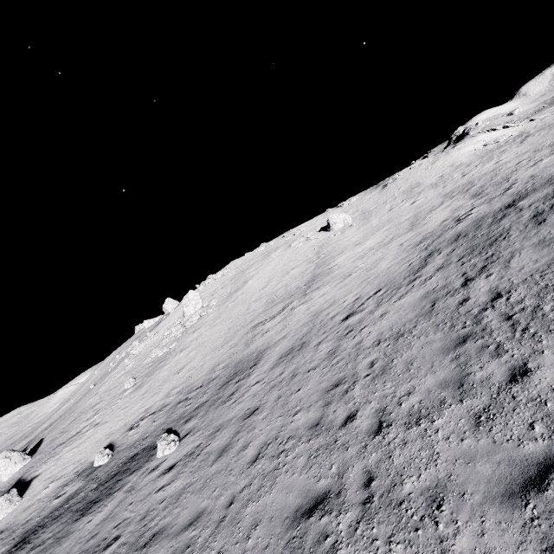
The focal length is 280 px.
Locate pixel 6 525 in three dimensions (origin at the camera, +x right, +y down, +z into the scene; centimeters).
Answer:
(-1575, 1444, 1612)

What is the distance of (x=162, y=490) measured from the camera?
33.4ft

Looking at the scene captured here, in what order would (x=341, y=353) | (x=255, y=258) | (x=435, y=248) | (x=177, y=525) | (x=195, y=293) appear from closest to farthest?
(x=177, y=525), (x=341, y=353), (x=435, y=248), (x=195, y=293), (x=255, y=258)

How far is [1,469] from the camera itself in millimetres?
25688

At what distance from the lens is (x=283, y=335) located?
1819 centimetres

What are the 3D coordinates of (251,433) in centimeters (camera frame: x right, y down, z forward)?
(-93, 571, 1012)

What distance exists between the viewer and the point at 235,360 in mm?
19234

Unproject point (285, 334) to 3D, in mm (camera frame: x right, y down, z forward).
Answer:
(539, 3770, 18141)

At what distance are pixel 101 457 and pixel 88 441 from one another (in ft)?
24.5

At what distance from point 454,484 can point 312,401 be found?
206 inches

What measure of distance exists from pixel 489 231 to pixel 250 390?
47.0ft

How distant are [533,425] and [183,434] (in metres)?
13.5

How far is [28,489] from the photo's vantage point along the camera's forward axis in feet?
64.6

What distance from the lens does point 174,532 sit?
780 cm

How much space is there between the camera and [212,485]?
8727mm

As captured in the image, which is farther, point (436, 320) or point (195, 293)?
point (195, 293)

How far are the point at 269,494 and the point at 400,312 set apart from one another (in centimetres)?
821

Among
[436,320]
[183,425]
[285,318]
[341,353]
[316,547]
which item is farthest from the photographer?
[285,318]

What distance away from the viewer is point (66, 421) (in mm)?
33219

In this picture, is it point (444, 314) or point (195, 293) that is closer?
point (444, 314)

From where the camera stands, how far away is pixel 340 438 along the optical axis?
7.32m

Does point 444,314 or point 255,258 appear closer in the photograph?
point 444,314

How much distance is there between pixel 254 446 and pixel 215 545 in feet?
9.50
